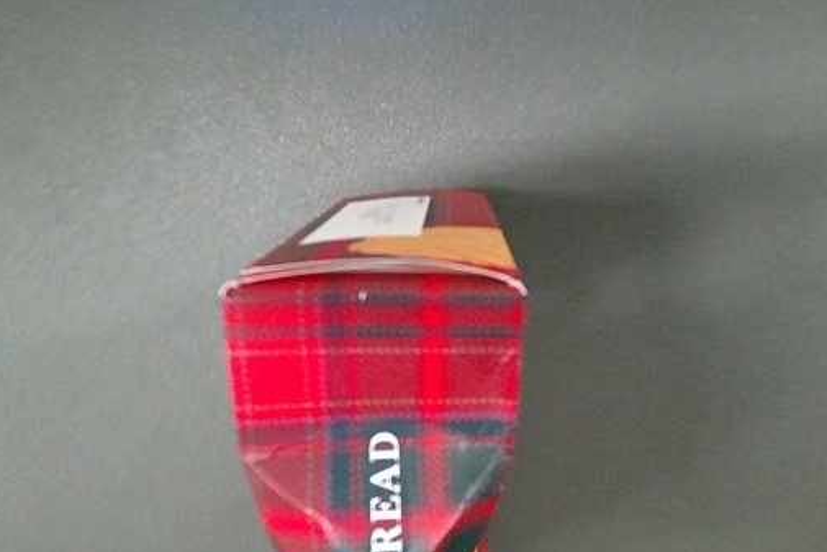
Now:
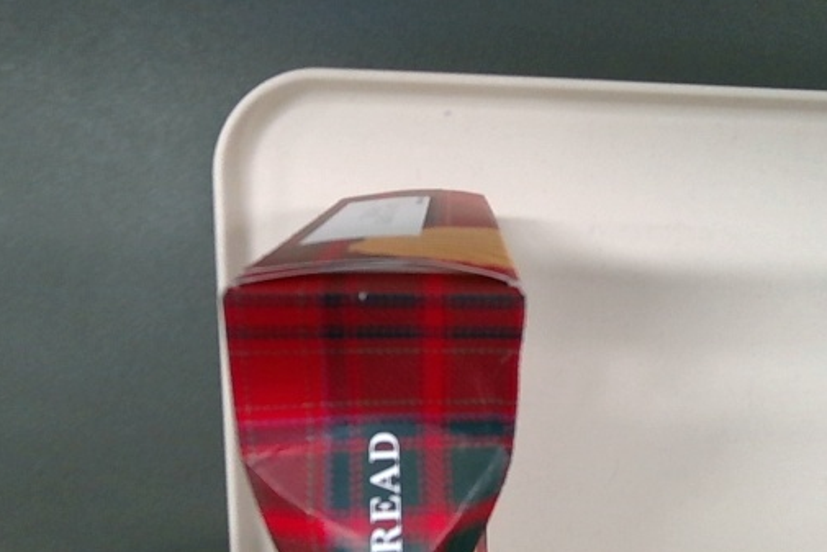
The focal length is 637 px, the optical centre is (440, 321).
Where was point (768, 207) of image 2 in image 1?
out of view
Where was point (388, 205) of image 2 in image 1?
moved
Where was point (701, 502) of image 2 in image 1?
out of view
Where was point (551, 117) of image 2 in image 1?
out of view
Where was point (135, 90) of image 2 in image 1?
out of view
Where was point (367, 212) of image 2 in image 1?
moved
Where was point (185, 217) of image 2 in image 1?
out of view
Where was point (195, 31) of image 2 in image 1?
out of view
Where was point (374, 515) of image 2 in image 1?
moved
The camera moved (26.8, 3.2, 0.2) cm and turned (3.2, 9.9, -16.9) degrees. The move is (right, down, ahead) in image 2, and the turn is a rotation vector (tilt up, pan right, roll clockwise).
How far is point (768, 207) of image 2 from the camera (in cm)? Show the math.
In image 1: out of view, so can't triangulate
Depth by eye ≈ 23.5 cm
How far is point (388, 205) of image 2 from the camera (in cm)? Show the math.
In image 1: it moved, so can't triangulate
Depth by eye ≈ 11.9 cm
